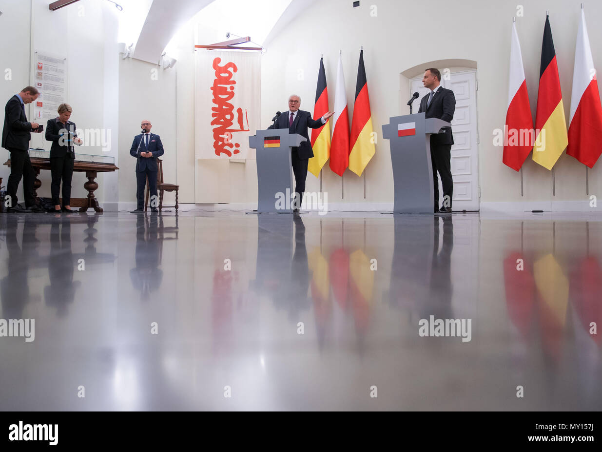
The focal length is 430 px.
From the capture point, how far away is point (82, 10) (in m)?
6.06

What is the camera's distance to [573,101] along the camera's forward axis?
16.1 feet

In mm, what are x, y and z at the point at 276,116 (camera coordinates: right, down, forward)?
(-248, -1092, 4285)

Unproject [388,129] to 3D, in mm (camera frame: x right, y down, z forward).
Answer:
(738, -814, 3612)

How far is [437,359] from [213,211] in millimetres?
6113

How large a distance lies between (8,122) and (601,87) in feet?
21.3

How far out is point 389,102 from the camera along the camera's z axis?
20.7ft

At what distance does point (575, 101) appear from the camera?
4.89 metres

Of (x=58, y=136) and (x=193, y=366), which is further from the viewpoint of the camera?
(x=58, y=136)

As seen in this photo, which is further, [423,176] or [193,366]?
[423,176]

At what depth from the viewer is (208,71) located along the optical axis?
682 cm

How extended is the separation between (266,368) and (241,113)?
6933mm

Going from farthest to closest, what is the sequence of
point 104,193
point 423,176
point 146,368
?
point 104,193 > point 423,176 > point 146,368

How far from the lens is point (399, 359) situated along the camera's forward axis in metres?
0.24

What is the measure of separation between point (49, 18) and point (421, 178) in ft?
17.7

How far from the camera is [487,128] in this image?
18.5 ft

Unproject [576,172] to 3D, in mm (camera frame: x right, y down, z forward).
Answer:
(3249, -629, 5058)

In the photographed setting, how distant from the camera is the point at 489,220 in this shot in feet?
8.08

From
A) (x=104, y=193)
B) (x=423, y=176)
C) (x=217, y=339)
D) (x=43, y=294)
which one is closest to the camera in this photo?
(x=217, y=339)

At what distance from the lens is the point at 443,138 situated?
3791mm

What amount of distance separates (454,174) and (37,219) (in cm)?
513

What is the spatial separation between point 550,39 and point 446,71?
138 cm

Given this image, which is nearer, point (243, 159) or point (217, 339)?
point (217, 339)
